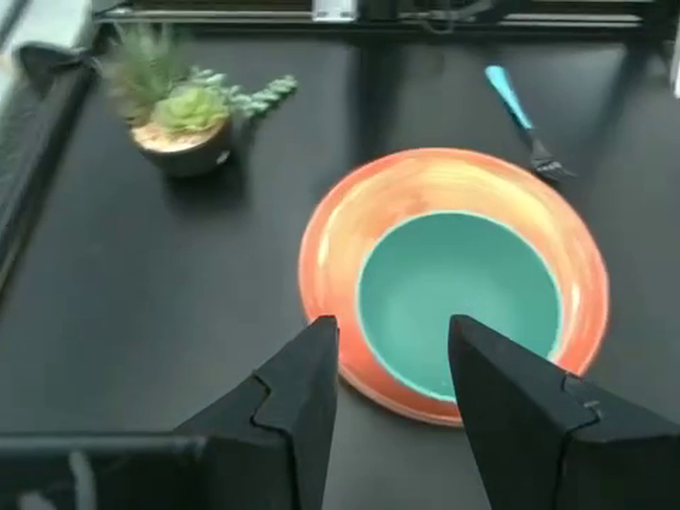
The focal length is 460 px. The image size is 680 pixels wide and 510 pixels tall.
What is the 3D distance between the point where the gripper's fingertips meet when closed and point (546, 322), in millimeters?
261

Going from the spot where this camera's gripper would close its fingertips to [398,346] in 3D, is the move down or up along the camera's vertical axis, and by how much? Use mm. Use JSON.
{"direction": "down", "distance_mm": 53}

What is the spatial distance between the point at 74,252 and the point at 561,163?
20.09 inches

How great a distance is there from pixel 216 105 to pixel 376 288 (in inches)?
9.44

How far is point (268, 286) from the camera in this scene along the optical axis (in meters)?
0.426

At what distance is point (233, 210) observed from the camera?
1.542 ft

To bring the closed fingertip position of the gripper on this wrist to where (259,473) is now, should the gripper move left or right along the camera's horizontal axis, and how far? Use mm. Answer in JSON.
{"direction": "left", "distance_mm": 22}

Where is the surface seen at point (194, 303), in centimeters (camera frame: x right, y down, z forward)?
(-13.1, 4.4, 42.0)

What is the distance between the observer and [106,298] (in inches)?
16.72

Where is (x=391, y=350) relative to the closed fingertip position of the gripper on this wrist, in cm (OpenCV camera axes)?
(2.7, 5.5, 24.9)

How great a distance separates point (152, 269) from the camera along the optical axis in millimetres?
438

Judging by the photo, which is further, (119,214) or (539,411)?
(119,214)

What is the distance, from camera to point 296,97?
1.810 ft

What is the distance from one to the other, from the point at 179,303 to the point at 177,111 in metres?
0.181

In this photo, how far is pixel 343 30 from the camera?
24.07 inches

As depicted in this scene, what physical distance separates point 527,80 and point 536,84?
12 millimetres

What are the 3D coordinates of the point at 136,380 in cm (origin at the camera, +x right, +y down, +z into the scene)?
(-16.9, 10.5, 38.6)

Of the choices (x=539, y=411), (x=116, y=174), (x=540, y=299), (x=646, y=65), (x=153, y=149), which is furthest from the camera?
(x=646, y=65)

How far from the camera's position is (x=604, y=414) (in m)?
0.060

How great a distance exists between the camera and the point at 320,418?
82mm

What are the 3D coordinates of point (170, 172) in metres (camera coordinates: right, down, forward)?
(-0.169, -0.083, 0.465)

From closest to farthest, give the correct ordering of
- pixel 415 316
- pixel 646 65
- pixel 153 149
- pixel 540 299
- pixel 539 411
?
pixel 539 411
pixel 540 299
pixel 415 316
pixel 153 149
pixel 646 65

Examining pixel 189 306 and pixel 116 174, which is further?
pixel 116 174

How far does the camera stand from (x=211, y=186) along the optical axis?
1.596 feet

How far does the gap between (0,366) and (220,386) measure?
19.1cm

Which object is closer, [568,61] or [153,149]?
[153,149]

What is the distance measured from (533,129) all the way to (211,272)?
386 millimetres
